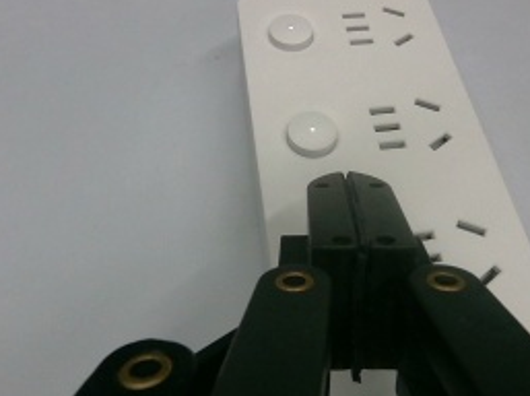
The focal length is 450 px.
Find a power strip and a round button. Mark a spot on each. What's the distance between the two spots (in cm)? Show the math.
Power strip: pixel (359, 104), depth: about 13.9 cm
Round button: pixel (289, 31), depth: about 14.9 cm
Difference across the image: about 3.5 cm
Depth difference = 14.9 - 13.9 = 1.0 cm
Distance = sqrt(difference across the image^2 + depth difference^2) = sqrt(3.5^2 + 1.0^2) = 3.6 cm
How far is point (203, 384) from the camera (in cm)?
6.3
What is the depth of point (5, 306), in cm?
13.5
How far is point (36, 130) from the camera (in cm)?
16.4
